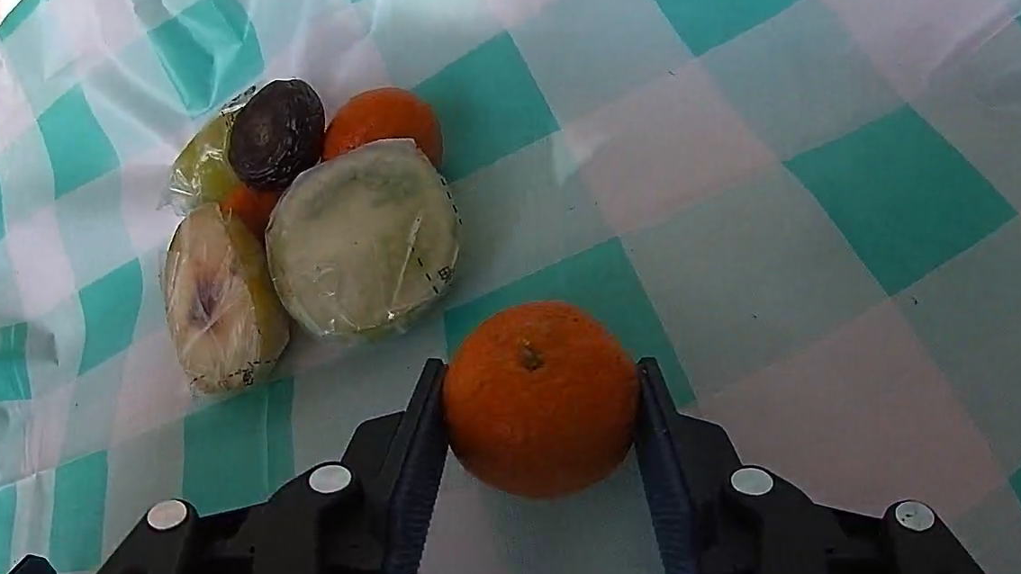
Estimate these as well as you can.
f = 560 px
If a divider were set up midway between the dark round fruit at (x=277, y=131) and the orange at (x=537, y=396), which compartment would the orange at (x=537, y=396) end up in, from the camera's view: right or left?
Answer: right
If a background remover erased everything farther away than the nearer of the dark round fruit at (x=277, y=131) and the orange at (x=537, y=396), would the dark round fruit at (x=277, y=131) survive?
Answer: no
Reading the photo row by row from the bottom, which of the orange at (x=537, y=396) or the dark round fruit at (x=277, y=131) would you reach first?
Answer: the orange
If a tool sweeps the orange at (x=537, y=396) rightward in the camera image, does the orange at (x=537, y=396) get closer to the dark round fruit at (x=277, y=131)?
Answer: no
For a grab at the centre of this view, which way would the grab be too far relative to the teal checked cloth at (x=828, y=34), left or right?
Answer: left
If a pan meant to centre the teal checked cloth at (x=828, y=34) went the wrong way, which edge of the view would the teal checked cloth at (x=828, y=34) drift toward, left or right?
Answer: right
